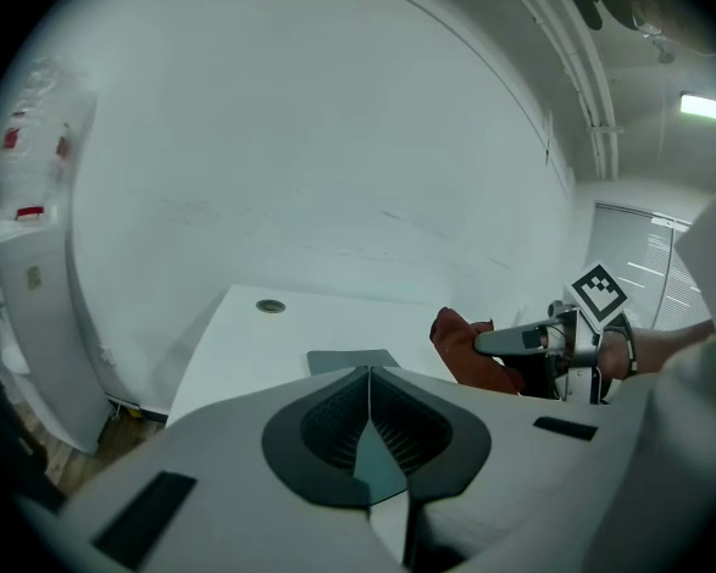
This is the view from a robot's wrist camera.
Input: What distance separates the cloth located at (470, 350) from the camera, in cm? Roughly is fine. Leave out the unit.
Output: 21
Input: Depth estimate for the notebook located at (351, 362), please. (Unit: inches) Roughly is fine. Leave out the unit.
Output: 12
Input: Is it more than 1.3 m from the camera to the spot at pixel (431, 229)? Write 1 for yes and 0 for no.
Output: 0
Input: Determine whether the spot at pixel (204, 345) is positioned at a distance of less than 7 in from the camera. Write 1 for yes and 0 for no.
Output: 0
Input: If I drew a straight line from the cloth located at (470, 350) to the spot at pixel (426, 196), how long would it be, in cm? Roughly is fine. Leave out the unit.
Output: 65
